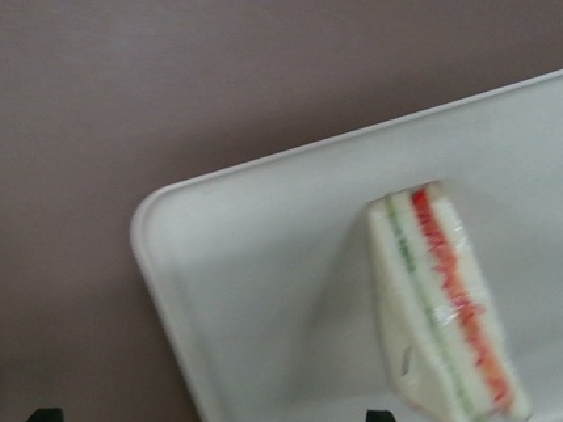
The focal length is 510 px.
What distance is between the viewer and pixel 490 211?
0.34 m

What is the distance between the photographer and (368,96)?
1.034ft

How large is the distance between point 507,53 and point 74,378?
1.159 ft

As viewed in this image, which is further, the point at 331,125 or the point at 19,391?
the point at 19,391

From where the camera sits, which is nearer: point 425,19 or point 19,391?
point 425,19

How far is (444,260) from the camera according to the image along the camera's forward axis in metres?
0.29

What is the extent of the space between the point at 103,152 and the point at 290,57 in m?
0.13

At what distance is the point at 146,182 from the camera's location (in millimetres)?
317

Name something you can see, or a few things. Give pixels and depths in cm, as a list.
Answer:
- tray (253, 326): 34.7 cm

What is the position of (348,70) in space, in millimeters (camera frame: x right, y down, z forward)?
(39, -83, 310)

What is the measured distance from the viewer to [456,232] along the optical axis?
0.29 metres

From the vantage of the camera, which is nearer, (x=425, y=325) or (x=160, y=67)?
(x=425, y=325)

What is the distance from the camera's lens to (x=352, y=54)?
30.8 cm

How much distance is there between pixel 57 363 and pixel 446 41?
0.33m

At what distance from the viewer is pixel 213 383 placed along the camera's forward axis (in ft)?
1.16

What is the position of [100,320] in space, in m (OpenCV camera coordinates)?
(-0.124, 0.075, 0.337)

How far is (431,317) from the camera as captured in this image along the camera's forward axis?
0.27 metres

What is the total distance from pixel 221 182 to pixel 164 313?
98 mm
